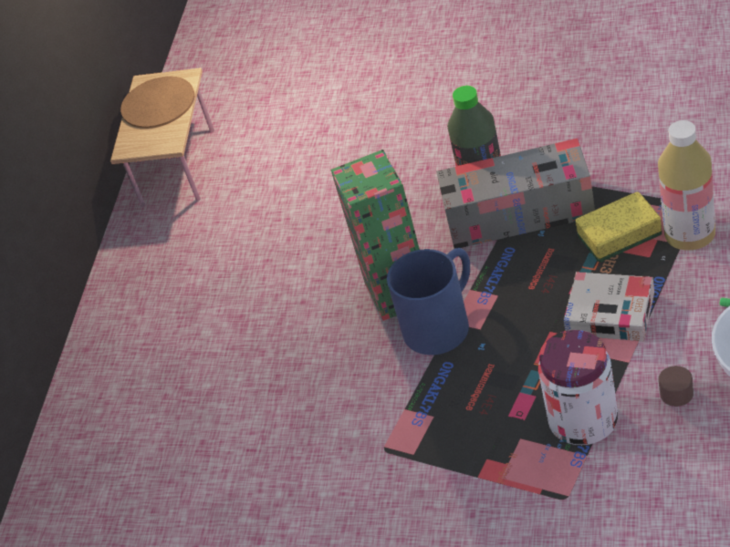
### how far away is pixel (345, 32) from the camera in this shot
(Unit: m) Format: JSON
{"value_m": 2.27}

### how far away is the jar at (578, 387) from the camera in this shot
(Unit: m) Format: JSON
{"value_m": 1.59}

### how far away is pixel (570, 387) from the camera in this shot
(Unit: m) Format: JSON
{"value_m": 1.59}

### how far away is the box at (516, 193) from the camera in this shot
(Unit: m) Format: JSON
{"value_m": 1.85}

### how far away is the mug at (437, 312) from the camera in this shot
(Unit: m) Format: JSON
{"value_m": 1.74}

